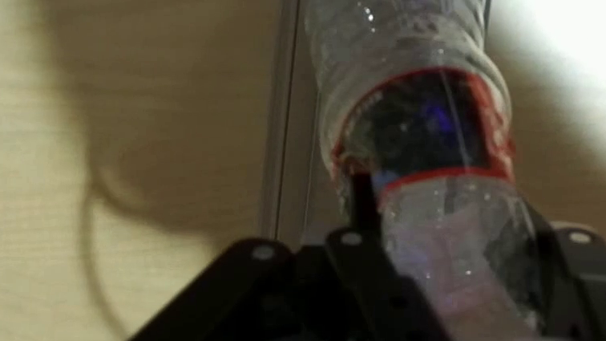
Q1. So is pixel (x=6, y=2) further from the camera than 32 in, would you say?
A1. No.

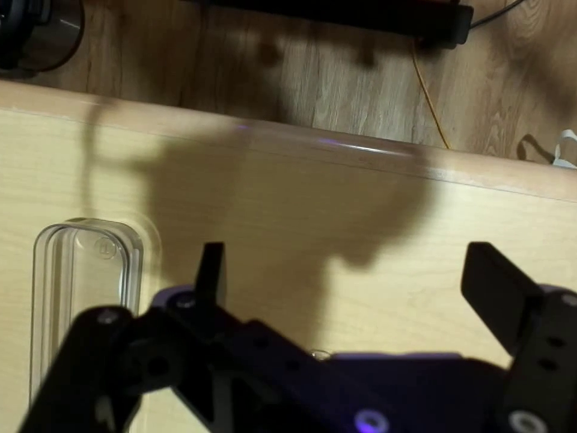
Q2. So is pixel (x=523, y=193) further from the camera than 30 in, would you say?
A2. No.

